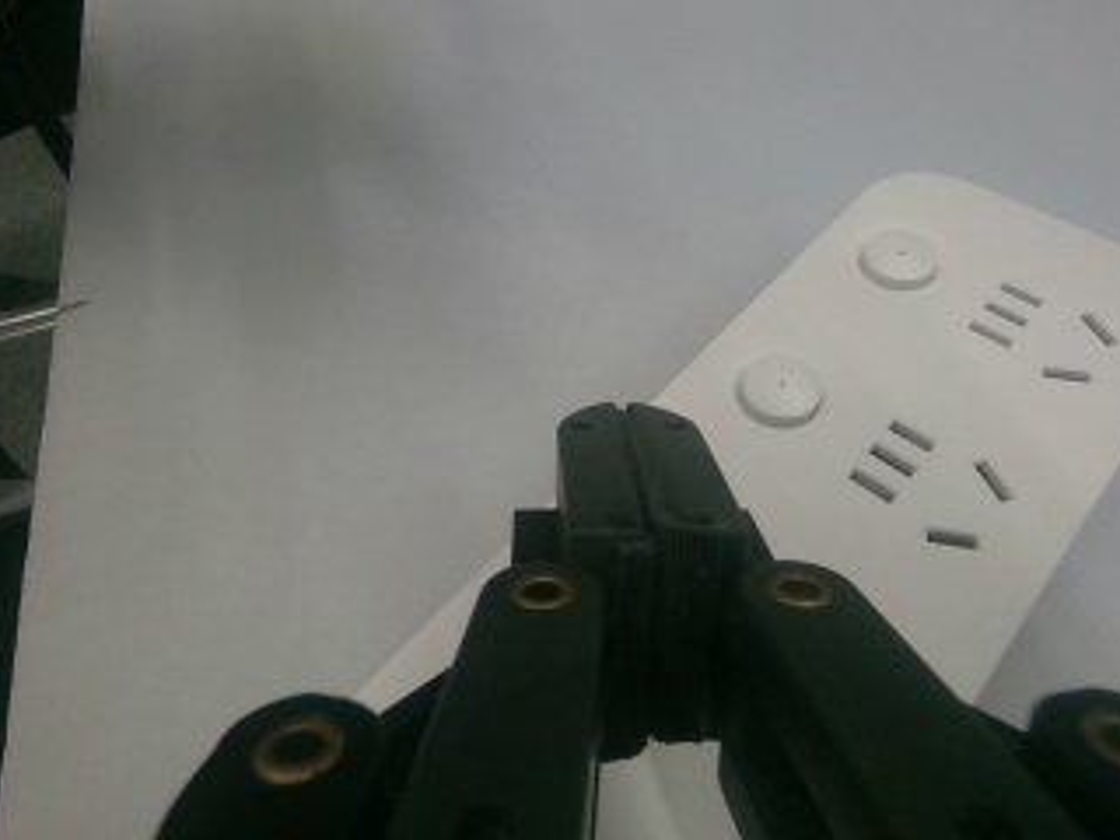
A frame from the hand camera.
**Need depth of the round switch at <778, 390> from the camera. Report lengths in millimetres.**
About 138 mm.

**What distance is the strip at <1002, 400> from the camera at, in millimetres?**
About 135 mm.

